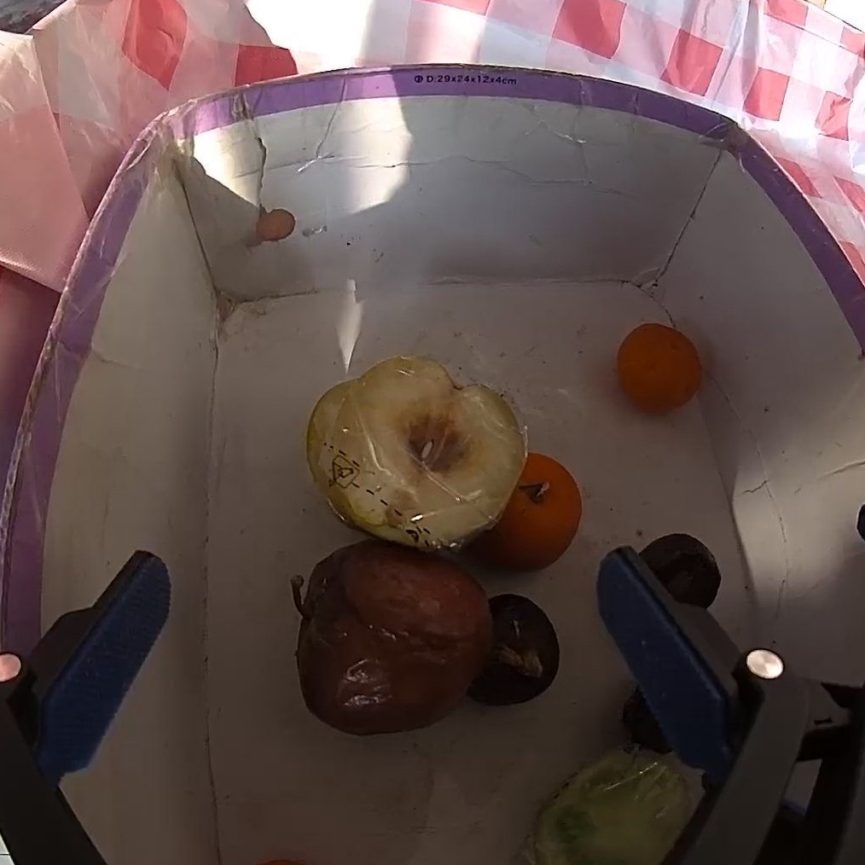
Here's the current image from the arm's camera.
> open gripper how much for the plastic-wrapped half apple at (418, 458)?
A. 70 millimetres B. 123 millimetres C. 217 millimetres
A
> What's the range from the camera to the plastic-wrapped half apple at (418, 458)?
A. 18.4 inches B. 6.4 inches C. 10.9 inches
B
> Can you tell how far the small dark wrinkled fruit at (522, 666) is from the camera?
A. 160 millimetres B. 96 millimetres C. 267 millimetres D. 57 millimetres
A
